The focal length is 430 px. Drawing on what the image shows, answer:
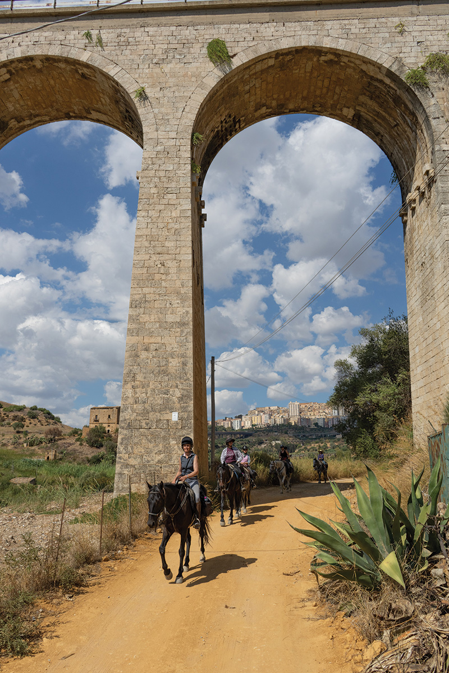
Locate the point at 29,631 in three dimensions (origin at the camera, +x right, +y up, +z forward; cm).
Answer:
(-210, -318, 459)

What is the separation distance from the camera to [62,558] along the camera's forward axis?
6.28 m

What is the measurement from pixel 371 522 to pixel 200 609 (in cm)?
237

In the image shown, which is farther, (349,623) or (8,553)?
(8,553)

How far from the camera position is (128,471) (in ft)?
37.1

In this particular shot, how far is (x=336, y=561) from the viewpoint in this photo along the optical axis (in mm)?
4523

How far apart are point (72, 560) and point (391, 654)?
4.72m

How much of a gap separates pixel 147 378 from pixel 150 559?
5508 mm

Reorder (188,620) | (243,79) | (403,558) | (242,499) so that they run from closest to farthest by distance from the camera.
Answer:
(403,558) < (188,620) < (242,499) < (243,79)

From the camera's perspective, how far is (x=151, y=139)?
1342 centimetres

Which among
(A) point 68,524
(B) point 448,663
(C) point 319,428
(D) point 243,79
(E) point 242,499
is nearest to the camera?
(B) point 448,663

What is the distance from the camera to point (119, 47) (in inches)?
546

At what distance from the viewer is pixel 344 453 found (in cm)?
2512

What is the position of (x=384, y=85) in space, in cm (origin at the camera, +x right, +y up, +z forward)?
(511, 804, 1366)

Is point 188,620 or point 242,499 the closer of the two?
point 188,620

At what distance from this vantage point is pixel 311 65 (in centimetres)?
1420

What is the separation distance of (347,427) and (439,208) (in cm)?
1502

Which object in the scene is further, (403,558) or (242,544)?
(242,544)

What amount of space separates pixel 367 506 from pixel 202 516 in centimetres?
289

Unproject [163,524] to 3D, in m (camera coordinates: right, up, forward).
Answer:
(-0.80, -2.45, 5.57)

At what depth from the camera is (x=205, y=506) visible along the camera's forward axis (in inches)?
256

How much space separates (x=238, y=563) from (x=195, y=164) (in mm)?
11699

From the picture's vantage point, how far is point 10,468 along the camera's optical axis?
78.3 feet
